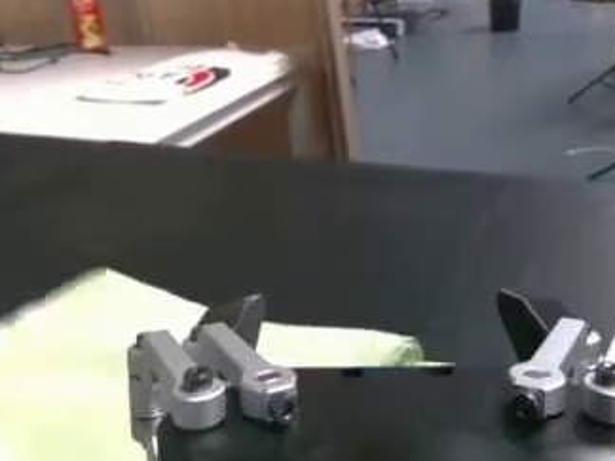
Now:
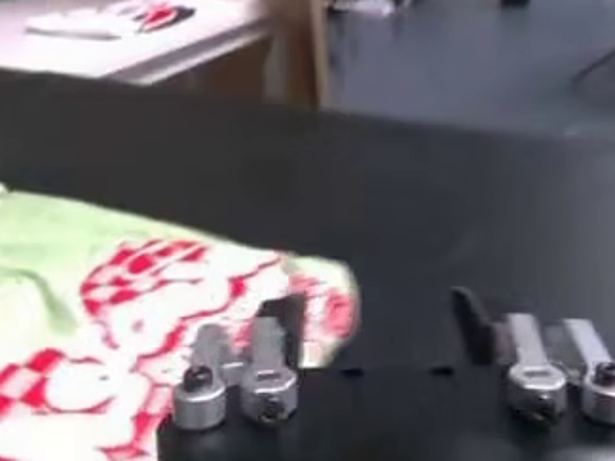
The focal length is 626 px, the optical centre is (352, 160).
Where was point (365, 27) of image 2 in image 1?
[362, 61]
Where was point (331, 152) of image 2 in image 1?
[392, 204]
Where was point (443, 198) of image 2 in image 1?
[498, 240]
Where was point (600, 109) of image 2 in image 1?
[598, 128]
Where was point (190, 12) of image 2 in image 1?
[226, 72]
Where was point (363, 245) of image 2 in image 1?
[441, 285]
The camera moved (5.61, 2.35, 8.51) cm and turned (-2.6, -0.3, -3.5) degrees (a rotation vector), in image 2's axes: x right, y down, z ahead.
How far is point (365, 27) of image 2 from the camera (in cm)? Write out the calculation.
Match in image 1: (362, 61)
Lens distortion: small
Without the rotation = (362, 61) rotated by (2.6, 0.3, 3.5) degrees = (372, 33)
Shift in x = 372 - 365 = 7 px, too small to triangulate
Estimated depth ≈ 443.7 cm
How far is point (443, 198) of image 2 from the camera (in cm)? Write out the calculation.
Match in image 1: (498, 240)
Lens distortion: small
Without the rotation = (498, 240) rotated by (2.6, 0.3, 3.5) degrees = (496, 220)
Shift in x = 496 - 443 = 53 px
Pixels from centre = 496 - 352 = 144 px
Depth = (focal length * move right - pixels from centre * move ahead) / shift = (626 * 5.61 - 144 * 8.51) / 53 = (3511.86 - 1225.44) / 53 = 2286.42 / 53 = 43.1 cm
